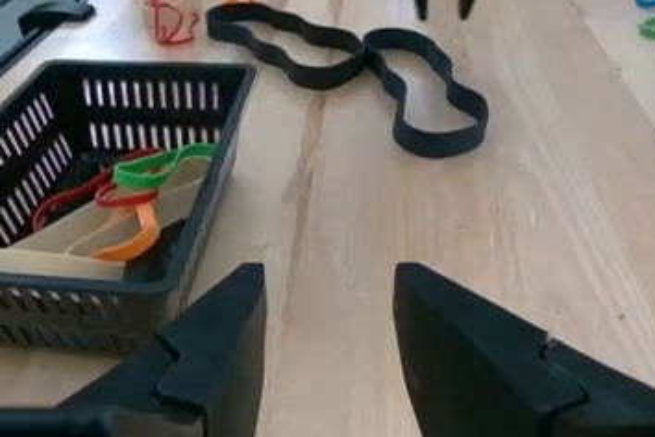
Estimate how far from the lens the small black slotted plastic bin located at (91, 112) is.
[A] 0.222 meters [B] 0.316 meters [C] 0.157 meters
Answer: [B] 0.316 meters
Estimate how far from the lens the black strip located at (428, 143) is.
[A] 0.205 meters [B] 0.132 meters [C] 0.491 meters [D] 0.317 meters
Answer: [D] 0.317 meters
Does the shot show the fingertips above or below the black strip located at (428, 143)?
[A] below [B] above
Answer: [A] below
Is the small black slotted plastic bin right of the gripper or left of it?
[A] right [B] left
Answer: [B] left
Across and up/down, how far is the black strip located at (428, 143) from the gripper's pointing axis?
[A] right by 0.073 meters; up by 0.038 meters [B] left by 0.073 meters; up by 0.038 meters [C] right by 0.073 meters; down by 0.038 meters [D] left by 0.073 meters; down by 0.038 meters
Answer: [C] right by 0.073 meters; down by 0.038 meters
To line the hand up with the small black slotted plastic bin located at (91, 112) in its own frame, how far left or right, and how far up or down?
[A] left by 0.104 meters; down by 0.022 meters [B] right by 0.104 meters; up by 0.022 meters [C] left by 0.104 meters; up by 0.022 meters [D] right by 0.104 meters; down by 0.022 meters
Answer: [A] left by 0.104 meters; down by 0.022 meters
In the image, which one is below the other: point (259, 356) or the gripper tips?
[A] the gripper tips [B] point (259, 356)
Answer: [B] point (259, 356)
